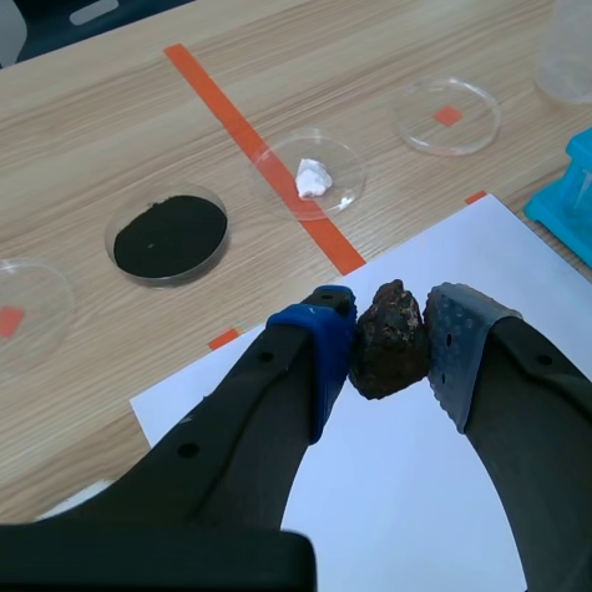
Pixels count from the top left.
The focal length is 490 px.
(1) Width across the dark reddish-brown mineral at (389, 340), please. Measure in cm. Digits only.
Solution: 2.1
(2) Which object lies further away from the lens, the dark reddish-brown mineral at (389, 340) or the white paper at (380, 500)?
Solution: white paper
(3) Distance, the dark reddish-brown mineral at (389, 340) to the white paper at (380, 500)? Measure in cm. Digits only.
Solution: 16.7
